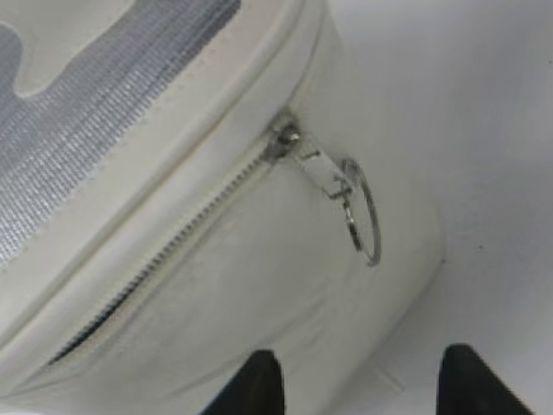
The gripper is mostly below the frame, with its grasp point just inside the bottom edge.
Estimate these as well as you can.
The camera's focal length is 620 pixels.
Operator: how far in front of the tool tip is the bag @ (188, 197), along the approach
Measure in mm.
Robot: 32 mm
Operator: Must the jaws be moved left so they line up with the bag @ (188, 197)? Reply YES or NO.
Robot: YES
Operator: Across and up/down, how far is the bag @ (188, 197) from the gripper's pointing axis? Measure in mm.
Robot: 37 mm left, then 31 mm up
